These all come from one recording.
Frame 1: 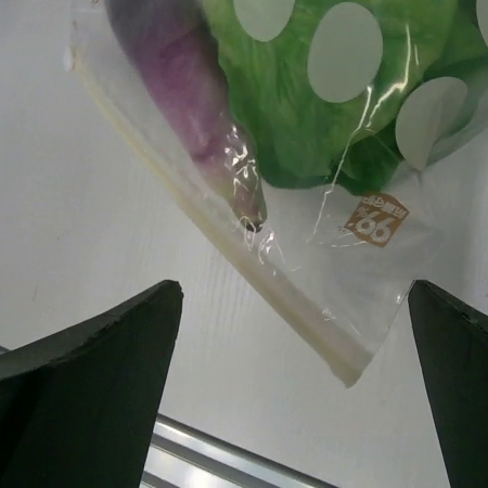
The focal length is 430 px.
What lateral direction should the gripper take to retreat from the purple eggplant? right
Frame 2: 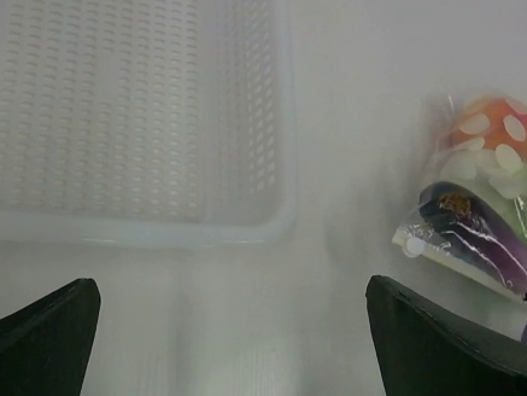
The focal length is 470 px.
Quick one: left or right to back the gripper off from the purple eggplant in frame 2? left
